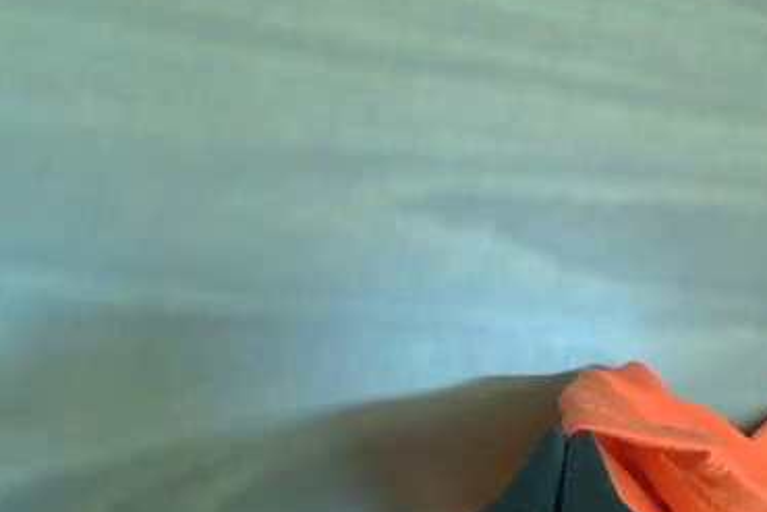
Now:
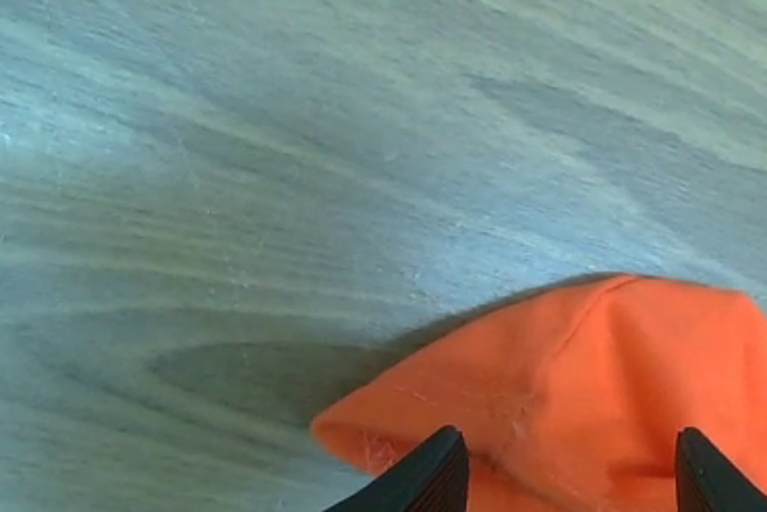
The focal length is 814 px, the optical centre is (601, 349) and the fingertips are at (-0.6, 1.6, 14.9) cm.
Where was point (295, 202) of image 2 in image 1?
[290, 340]
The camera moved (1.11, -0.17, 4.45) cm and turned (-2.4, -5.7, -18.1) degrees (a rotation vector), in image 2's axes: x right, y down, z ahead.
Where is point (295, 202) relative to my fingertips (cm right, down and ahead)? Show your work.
Match in image 1: (290, 340)
Lens distortion: small
Corrected for the turn = (290, 340) rotated by (2.4, 5.7, 18.1) degrees = (400, 226)
Shift in x = 400 − 295 = 105 px
Pixels from centre = 400 − 601 = -201 px
Depth = (focal length × move right − pixels from centre × move ahead) ÷ shift = (814 × 1.11 − (-201) × 4.45) ÷ 105 = (903.54 − (-894.45)) ÷ 105 = 1797.99 ÷ 105 = 17.1 cm
Right of the camera = (x − centre x) × depth ÷ focal length = (295 − 601) × 17.1 ÷ 814 = -6.4 cm
Down from the camera = (y − centre y) × depth ÷ focal length = (202 − 349) × 17.1 ÷ 814 = -3.1 cm
From the fingertips = (right, down, depth) − fingertips = (-6.4, -3.1, 17.1) − (-0.6, 1.6, 14.9) = (-5.8, -4.7, 2.2) cm
Would the fingertips close on that exact spot? no
